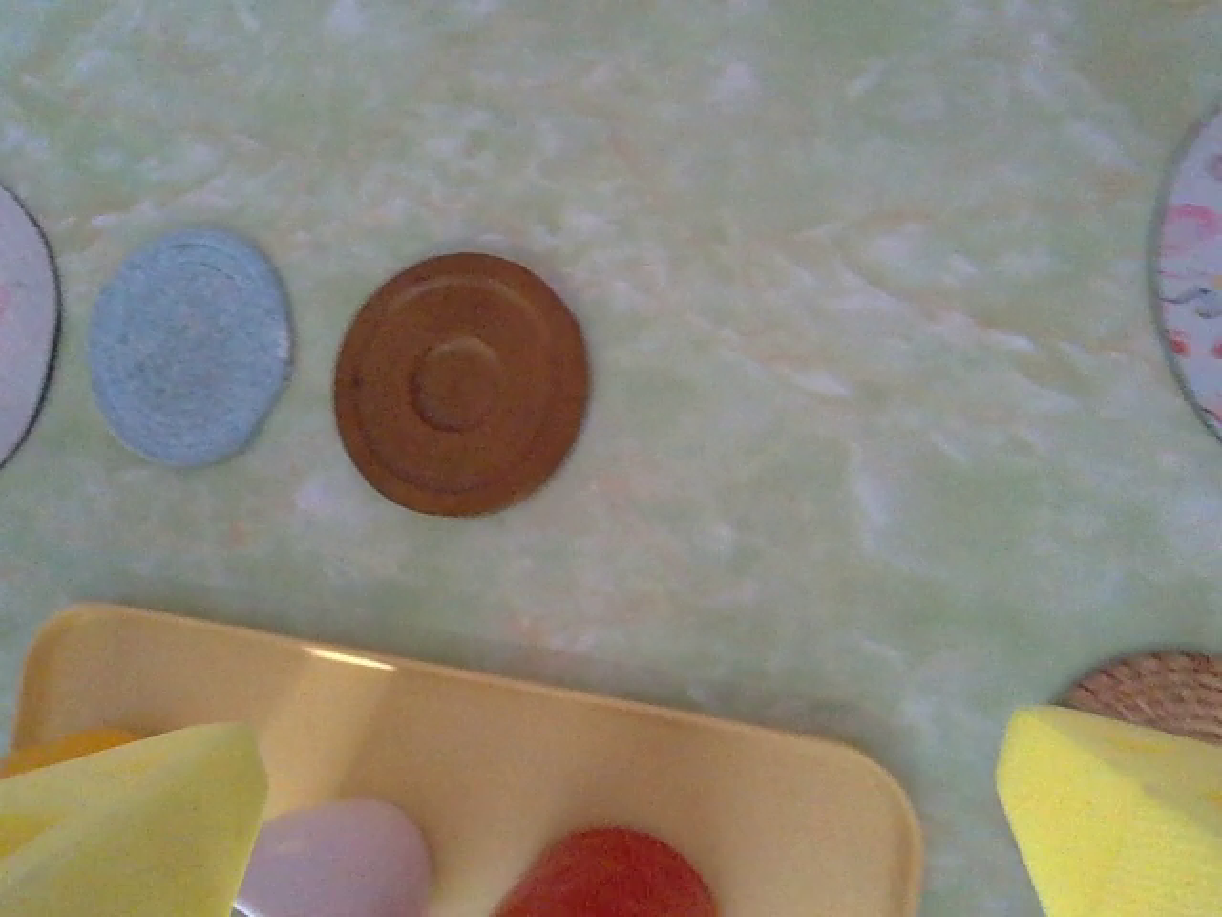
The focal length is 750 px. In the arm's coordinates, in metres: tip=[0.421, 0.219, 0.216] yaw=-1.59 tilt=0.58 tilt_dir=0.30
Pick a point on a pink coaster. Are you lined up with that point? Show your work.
Pink coaster: at (27, 276)
Where the gripper would land: (731, 612)
Gap right in the image ~ -0.330 m
Gap up in the image ~ 0.162 m
Image right, in the arm's axes = (cos(yaw), sin(yaw)) = (cos(-1.59), sin(-1.59)) = (-0.019, -1.000)
Image up, in the arm's axes = (-sin(yaw), cos(yaw)) = (1.000, -0.019)
Move = gap right * image right + gap up * image up = -0.330 * (-0.019, -1.000) + 0.162 * (1.000, -0.019) = (0.168, 0.327) m
Goal = tip + move = (0.421, 0.219) + (0.168, 0.327) = (0.589, 0.546) m
Length of the move = sqrt(0.168**2 + 0.327**2) = 0.368 m
Lined up (within 0.02 m)? 0.368 >= 0.02, so no
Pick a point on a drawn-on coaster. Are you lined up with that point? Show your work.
Drawn-on coaster: at (461, 371)
Where the gripper would land: (731, 612)
Gap right in the image ~ -0.106 m
Gap up in the image ~ 0.099 m
Image right, in the arm's axes = (cos(yaw), sin(yaw)) = (cos(-1.59), sin(-1.59)) = (-0.019, -1.000)
Image up, in the arm's axes = (-sin(yaw), cos(yaw)) = (1.000, -0.019)
Move = gap right * image right + gap up * image up = -0.106 * (-0.019, -1.000) + 0.099 * (1.000, -0.019) = (0.101, 0.104) m
Goal = tip + move = (0.421, 0.219) + (0.101, 0.104) = (0.522, 0.323) m
Length of the move = sqrt(0.101**2 + 0.104**2) = 0.145 m
Lined up (within 0.02 m)? 0.145 >= 0.02, so no
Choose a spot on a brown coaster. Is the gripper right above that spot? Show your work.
Brown coaster: at (1169, 692)
Where the gripper would land: (731, 612)
Gap right in the image ~ 0.150 m
Gap up in the image ~ -0.028 m
Image right, in the arm's axes = (cos(yaw), sin(yaw)) = (cos(-1.59), sin(-1.59)) = (-0.019, -1.000)
Image up, in the arm's axes = (-sin(yaw), cos(yaw)) = (1.000, -0.019)
Move = gap right * image right + gap up * image up = 0.150 * (-0.019, -1.000) + (-0.028) * (1.000, -0.019) = (-0.031, -0.149) m
Goal = tip + move = (0.421, 0.219) + (-0.031, -0.149) = (0.390, 0.070) m
Length of the move = sqrt((-0.031)**2 + (-0.149)**2) = 0.152 m
Lined up (within 0.02 m)? 0.152 >= 0.02, so no
